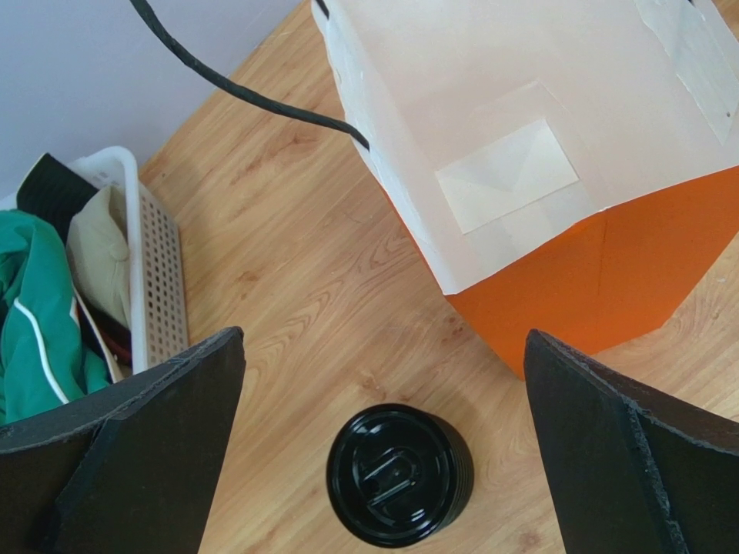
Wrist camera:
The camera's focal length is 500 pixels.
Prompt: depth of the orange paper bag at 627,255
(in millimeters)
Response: 186 millimeters

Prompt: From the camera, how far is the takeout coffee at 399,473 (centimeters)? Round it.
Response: 34 centimeters

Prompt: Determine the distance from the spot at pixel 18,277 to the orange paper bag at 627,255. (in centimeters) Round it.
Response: 44 centimeters

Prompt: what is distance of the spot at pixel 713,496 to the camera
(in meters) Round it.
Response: 0.06 meters

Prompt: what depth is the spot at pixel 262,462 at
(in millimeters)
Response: 462 millimeters

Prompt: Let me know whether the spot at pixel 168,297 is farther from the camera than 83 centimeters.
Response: no

